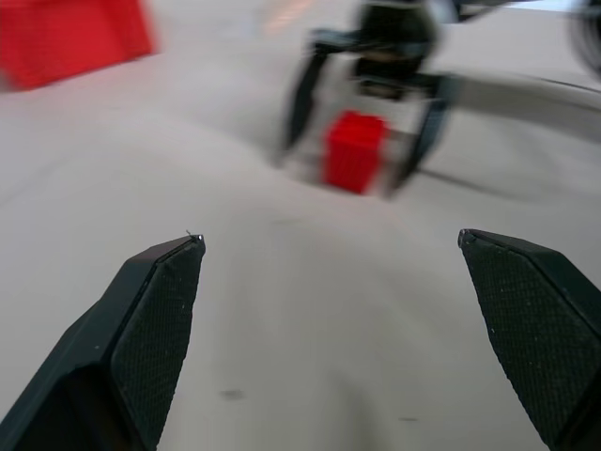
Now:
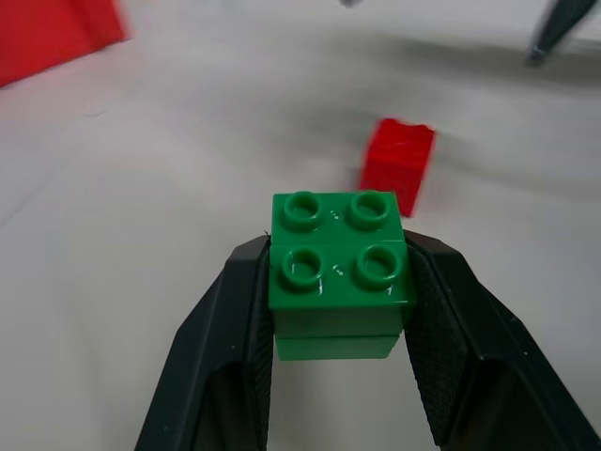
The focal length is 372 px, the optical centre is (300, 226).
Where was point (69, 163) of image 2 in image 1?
[94, 141]
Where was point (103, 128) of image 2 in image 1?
[126, 118]
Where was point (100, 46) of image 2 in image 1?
[132, 57]
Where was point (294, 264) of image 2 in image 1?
moved
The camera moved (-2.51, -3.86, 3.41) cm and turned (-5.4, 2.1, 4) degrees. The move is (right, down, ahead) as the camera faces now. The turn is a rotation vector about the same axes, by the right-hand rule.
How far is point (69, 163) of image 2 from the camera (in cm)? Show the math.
In image 1: (94, 141)
Lens distortion: small
With the camera's turn undone = (94, 141) rotated by (5.4, -2.1, -4) degrees = (63, 117)
Shift in y = 117 - 163 = -46 px
Pixels from centre = 117 - 226 = -109 px
Depth = (focal length × move down - pixels from centre × move ahead) / shift = (372 × (-3.86) - (-109) × 3.41) / (-46) = (-1435.92 - (-371.69)) / (-46) = -1064.23 / (-46) = 23.1 cm
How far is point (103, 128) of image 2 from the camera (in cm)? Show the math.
In image 1: (126, 118)
Lens distortion: small
With the camera's turn undone = (126, 118) rotated by (5.4, -2.1, -4) degrees = (94, 90)
Shift in y = 90 - 128 = -38 px
Pixels from centre = 90 - 226 = -136 px
Depth = (focal length × move down - pixels from centre × move ahead) / shift = (372 × (-3.86) - (-136) × 3.41) / (-38) = (-1435.92 - (-463.76)) / (-38) = -972.16 / (-38) = 25.6 cm
